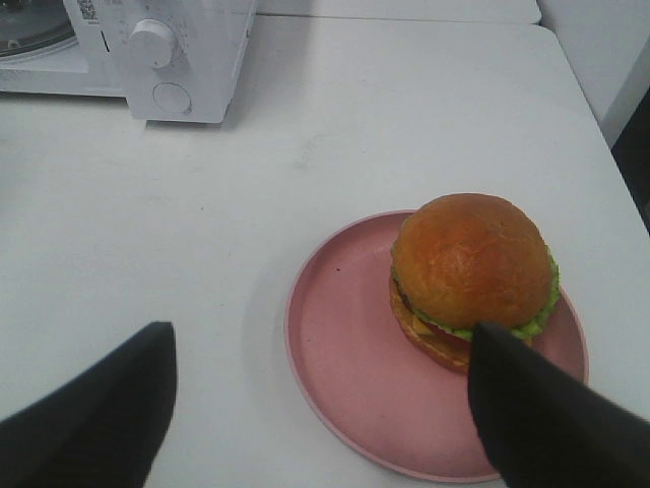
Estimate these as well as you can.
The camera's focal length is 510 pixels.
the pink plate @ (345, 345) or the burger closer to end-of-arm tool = The burger
